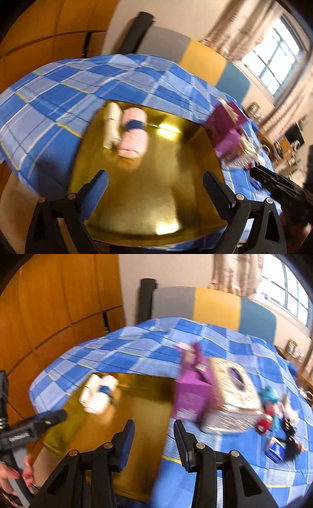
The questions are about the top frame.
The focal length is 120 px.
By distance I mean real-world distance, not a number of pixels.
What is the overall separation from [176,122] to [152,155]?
11.7cm

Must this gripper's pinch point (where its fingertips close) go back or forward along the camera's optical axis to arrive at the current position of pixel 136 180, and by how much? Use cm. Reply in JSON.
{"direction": "forward", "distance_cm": 8.2}

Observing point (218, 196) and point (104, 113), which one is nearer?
point (218, 196)

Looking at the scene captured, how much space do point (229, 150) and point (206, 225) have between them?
0.203m

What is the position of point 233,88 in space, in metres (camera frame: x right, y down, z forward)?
(0.744, -0.463, 0.906)

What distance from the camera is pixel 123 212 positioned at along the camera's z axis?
164 mm

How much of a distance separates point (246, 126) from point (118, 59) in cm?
93.0

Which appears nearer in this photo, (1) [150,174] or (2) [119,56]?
(1) [150,174]

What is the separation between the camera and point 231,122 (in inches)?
9.57

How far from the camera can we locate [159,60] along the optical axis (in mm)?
689

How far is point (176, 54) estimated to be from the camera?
2.697 ft

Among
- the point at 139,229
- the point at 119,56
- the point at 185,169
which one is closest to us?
the point at 139,229

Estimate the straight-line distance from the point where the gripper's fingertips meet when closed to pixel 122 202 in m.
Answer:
0.105

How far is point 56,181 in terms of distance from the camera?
0.487ft

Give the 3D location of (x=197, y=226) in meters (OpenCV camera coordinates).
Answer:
(0.085, 0.184, 0.183)

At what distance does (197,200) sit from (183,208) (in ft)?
0.133

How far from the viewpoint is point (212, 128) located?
11.74 inches

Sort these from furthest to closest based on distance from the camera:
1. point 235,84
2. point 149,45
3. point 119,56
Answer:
1. point 235,84
2. point 149,45
3. point 119,56

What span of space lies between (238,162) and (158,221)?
0.266 m

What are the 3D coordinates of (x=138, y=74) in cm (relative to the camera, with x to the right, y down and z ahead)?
(-8.4, -30.0, 52.9)

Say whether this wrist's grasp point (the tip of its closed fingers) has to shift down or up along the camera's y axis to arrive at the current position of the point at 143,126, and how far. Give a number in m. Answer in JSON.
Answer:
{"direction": "up", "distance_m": 0.057}

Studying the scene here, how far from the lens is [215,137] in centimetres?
27.8

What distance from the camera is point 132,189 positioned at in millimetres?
199

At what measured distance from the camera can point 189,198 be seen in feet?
0.732

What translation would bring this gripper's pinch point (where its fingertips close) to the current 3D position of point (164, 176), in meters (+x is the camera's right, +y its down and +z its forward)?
(0.019, 0.048, 0.109)

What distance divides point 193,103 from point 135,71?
339 millimetres

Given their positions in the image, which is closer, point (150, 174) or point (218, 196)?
point (218, 196)
